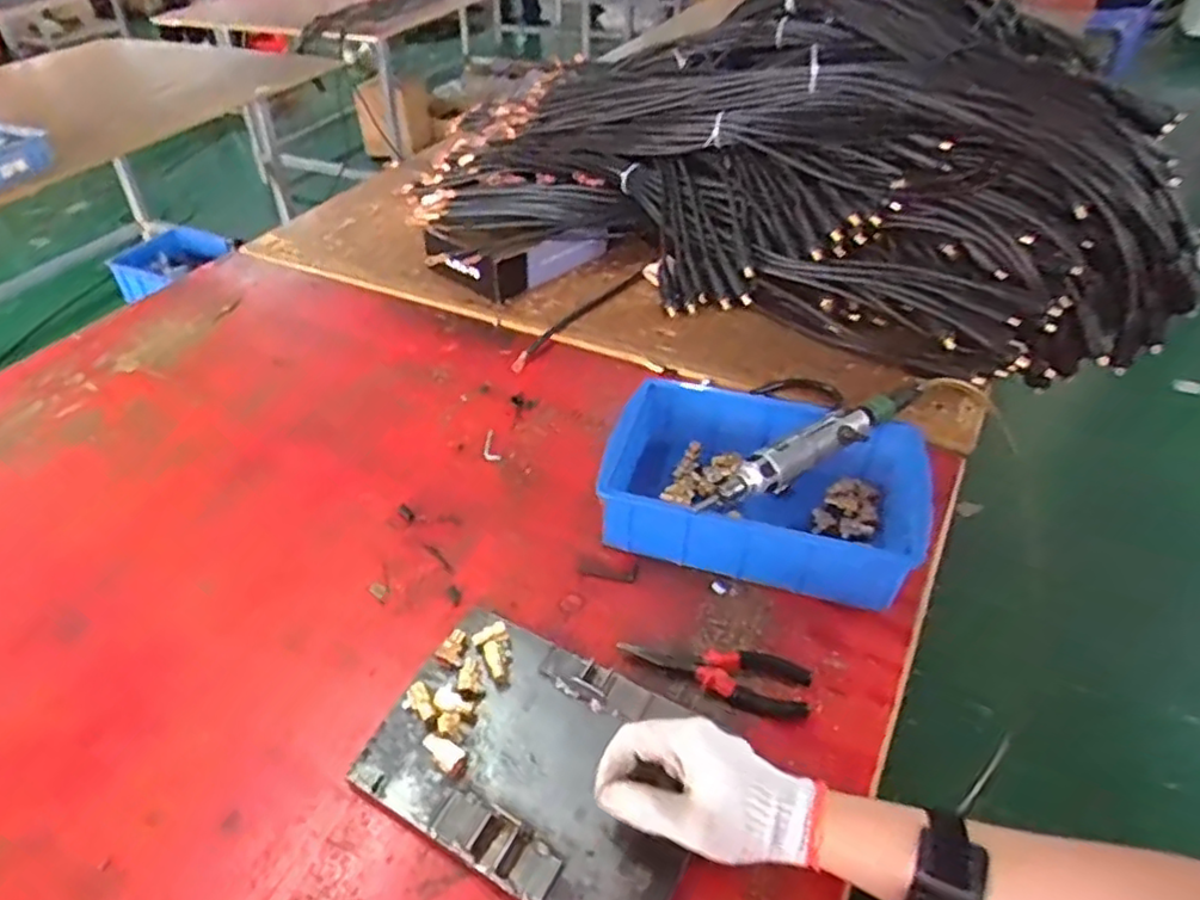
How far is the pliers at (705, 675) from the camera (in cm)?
63.4
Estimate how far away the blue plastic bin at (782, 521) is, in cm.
76.5
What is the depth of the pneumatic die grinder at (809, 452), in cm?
71.8
